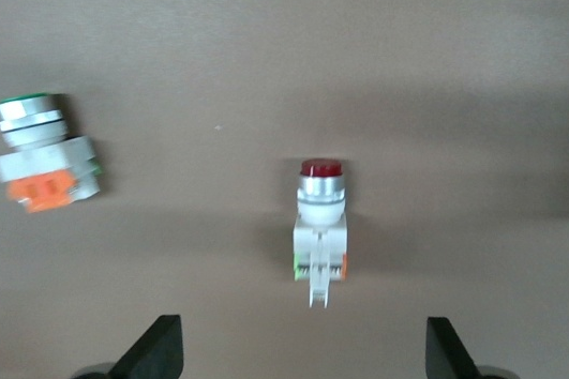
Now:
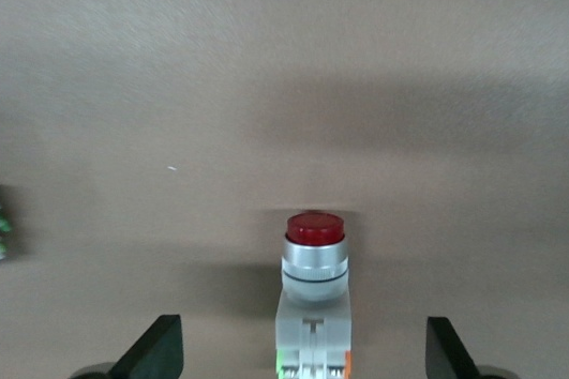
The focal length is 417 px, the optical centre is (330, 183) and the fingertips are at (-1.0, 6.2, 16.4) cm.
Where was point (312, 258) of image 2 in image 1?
[319, 188]
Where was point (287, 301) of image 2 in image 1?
[301, 219]
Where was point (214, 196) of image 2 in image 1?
[248, 148]
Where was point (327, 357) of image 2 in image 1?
[330, 257]
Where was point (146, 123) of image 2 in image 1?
[200, 95]
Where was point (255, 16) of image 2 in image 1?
[278, 17]
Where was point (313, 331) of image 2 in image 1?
[320, 239]
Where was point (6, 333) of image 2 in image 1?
[92, 252]
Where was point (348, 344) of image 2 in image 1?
[345, 248]
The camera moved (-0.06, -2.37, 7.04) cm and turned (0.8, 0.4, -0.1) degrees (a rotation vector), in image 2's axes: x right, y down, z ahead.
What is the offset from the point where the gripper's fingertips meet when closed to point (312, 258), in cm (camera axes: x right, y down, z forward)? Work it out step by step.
Same point in image 1: (319, 188)
Lens distortion: small
Corrected for the turn = (319, 188) rotated by (-0.8, -0.4, 0.1) degrees = (316, 194)
Shift in y = 194 − 258 = -64 px
Pixels from centre = 194 − 183 = 11 px
Depth = (focal length × move down − pixels from centre × move ahead) ÷ shift = (417 × (-2.37) − 11 × 7.04) ÷ (-64) = (-988.29 − 77.44) ÷ (-64) = -1065.73 ÷ (-64) = 16.7 cm
Right of the camera = (x − centre x) × depth ÷ focal length = (312 − 330) × 16.7 ÷ 417 = -0.7 cm
Down from the camera = (y − centre y) × depth ÷ focal length = (258 − 183) × 16.7 ÷ 417 = 3.0 cm
Offset = (right, down, depth) − fingertips = (-0.7, 3.0, 16.7) − (-1.0, 6.2, 16.4) = (0.3, -3.2, 0.3) cm
Between the fingers? no
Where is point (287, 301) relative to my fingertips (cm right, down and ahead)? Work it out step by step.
Same point in image 1: (301, 219)
Lens distortion: small
Corrected for the turn = (301, 219) rotated by (-0.8, -0.4, 0.1) degrees = (298, 225)
Shift in y = 225 − 301 = -76 px
Pixels from centre = 225 − 183 = 42 px
Depth = (focal length × move down − pixels from centre × move ahead) ÷ shift = (417 × (-2.37) − 42 × 7.04) ÷ (-76) = (-988.29 − 295.68) ÷ (-76) = -1283.97 ÷ (-76) = 16.9 cm
Right of the camera = (x − centre x) × depth ÷ focal length = (287 − 330) × 16.9 ÷ 417 = -1.7 cm
Down from the camera = (y − centre y) × depth ÷ focal length = (301 − 183) × 16.9 ÷ 417 = 4.8 cm
Offset = (right, down, depth) − fingertips = (-1.7, 4.8, 16.9) − (-1.0, 6.2, 16.4) = (-0.7, -1.4, 0.5) cm
Between the fingers? maybe
